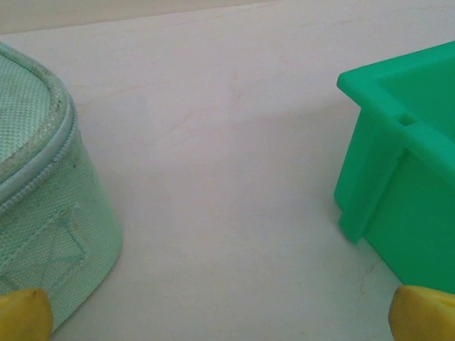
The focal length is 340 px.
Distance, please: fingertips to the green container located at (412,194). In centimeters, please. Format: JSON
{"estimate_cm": 10}
